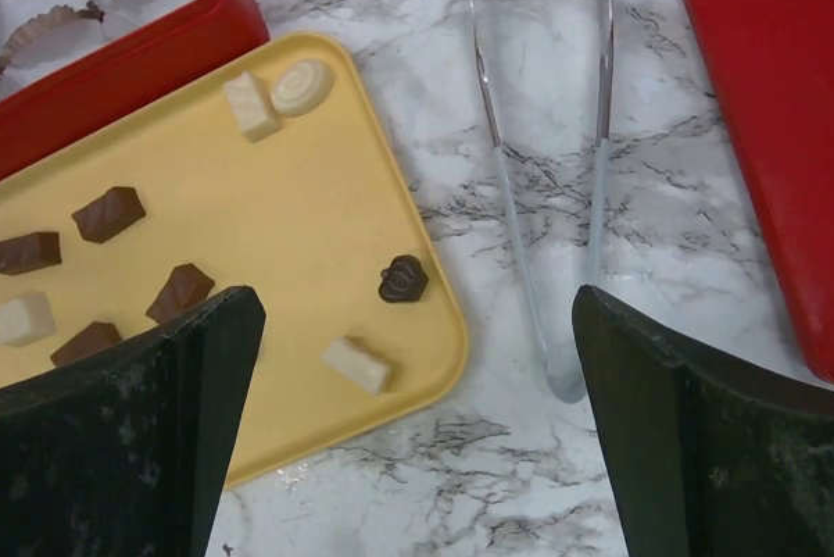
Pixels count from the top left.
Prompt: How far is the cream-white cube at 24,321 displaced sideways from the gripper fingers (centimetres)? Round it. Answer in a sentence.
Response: I need to move sideways to line up with the cream-white cube at 24,321, and the move is 23 cm left.

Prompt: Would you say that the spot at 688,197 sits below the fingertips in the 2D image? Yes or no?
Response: No.

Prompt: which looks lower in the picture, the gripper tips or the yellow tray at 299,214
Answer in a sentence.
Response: In the picture, the gripper tips appear lower than the yellow tray at 299,214.

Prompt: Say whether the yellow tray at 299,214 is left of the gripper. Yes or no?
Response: yes

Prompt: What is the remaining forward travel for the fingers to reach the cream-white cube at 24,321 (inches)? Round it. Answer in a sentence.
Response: Only counting the approach direction, the cream-white cube at 24,321 is forward of the fingertip plane by 3 in.

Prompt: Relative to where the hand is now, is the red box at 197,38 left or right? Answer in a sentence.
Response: The red box at 197,38 lies to the gripper's left.

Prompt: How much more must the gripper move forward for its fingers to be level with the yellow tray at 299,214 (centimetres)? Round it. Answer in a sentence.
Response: Counting only the direction the gripper points, the yellow tray at 299,214 is ahead of the jaw tips by 13 cm.

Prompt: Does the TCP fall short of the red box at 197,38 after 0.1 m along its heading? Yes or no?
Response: yes

